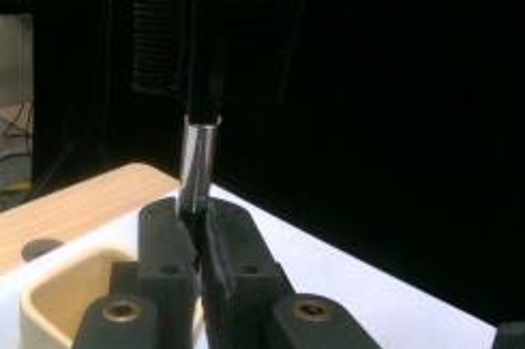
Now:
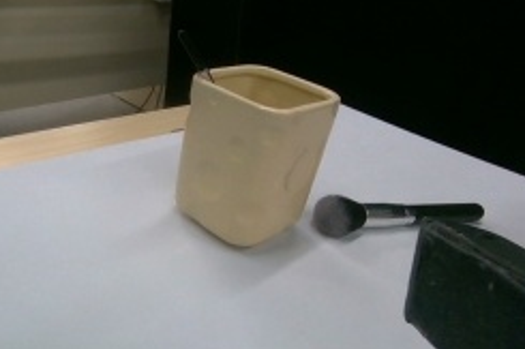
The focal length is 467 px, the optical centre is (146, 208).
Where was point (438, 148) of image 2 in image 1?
[307, 241]
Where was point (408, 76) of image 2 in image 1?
[273, 115]
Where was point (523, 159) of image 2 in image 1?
[376, 200]
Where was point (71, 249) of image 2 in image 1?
out of view
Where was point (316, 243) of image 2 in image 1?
out of view
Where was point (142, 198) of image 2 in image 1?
out of view
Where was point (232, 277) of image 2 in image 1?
out of view
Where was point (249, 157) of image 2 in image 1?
out of view
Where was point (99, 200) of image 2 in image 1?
out of view
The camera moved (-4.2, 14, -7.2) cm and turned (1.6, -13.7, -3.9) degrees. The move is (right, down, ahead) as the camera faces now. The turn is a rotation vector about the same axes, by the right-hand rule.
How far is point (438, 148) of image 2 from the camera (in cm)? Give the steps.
Same point in image 1: (307, 241)
Lens distortion: small
With the camera's turn undone = (307, 241) rotated by (-1.6, 13.7, 3.9) degrees = (443, 275)
Disparity in y = 275 - 148 = 127 px
Pixels from centre = 275 - 208 = 67 px
Depth = (focal length · move down - pixels from centre · move ahead) / disparity = (467 · 14 - 67 · (-7.2)) / 127 = (6538 - (-482.4)) / 127 = 7020.4 / 127 = 55.3 cm
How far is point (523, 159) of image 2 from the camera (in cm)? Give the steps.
Same point in image 1: (376, 200)
Lens distortion: small
With the camera's turn undone = (376, 200) rotated by (-1.6, 13.7, 3.9) degrees = (536, 235)
Disparity in y = 235 - 159 = 76 px
Pixels from centre = 235 - 208 = 27 px
Depth = (focal length · move down - pixels from centre · move ahead) / disparity = (467 · 14 - 27 · (-7.2)) / 76 = (6538 - (-194.4)) / 76 = 6732.4 / 76 = 88.6 cm
